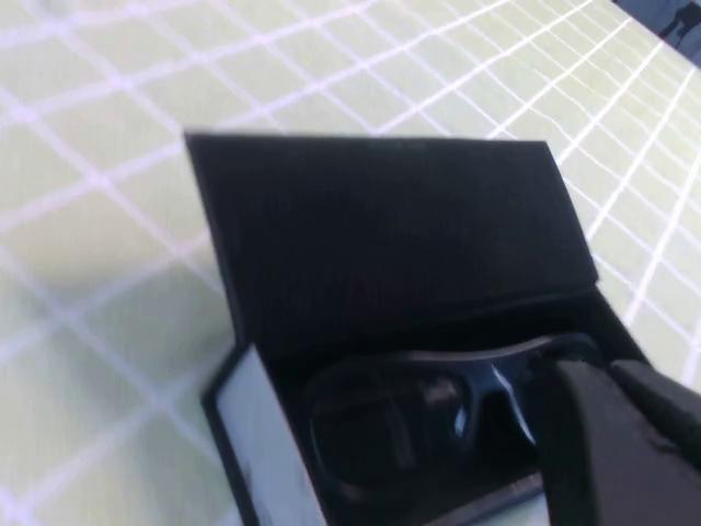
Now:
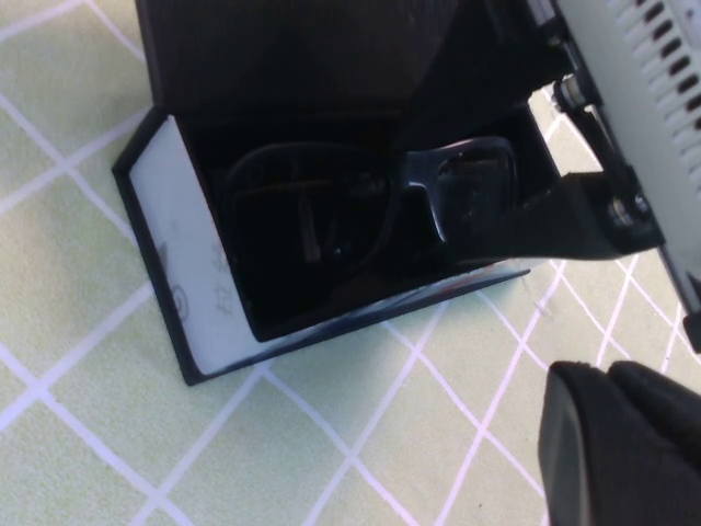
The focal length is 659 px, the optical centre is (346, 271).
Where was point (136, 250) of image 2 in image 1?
[223, 477]
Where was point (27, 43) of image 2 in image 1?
[128, 295]
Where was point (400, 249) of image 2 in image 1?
[483, 452]
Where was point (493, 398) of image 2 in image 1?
out of view
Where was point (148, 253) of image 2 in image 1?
[234, 477]
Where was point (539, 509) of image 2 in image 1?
out of view
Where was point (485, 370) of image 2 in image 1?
out of view
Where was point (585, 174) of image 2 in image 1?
moved
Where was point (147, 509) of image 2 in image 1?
out of view
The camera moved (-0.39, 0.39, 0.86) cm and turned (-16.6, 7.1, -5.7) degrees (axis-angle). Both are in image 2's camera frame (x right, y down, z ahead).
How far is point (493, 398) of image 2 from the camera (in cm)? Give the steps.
Match in image 1: out of view, so can't triangulate
Estimated depth ~ 24.6 cm
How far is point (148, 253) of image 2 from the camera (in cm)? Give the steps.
Match in image 1: (234, 477)
Lens distortion: small
With the camera's turn undone = (234, 477) rotated by (16.6, -7.1, 5.7) degrees = (144, 267)
Parallax in y = 267 - 253 = 14 px
Pixels from centre = 267 - 271 = -4 px
Depth = (focal length * move down - pixels from centre * move ahead) / parallax = (659 * 0.39 - (-4) * 0.86) / 14 = (257.01 - (-3.44)) / 14 = 260.45 / 14 = 18.6 cm
